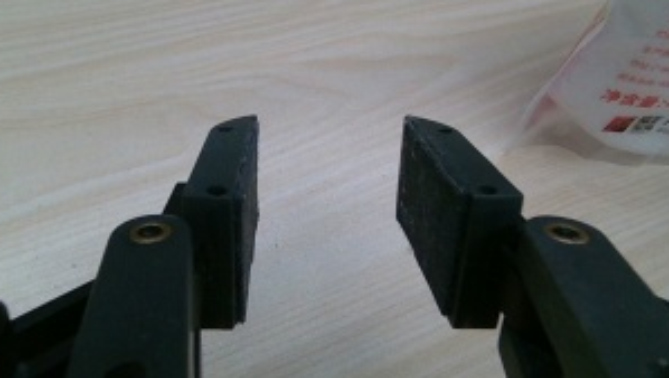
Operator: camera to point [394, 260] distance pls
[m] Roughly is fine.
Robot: 0.16
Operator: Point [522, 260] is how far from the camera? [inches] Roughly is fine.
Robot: 3
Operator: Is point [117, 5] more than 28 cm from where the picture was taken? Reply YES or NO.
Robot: NO
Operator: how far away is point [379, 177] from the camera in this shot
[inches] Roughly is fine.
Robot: 7
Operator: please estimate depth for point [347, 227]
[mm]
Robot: 166
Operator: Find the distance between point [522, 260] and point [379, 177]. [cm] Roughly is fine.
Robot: 10
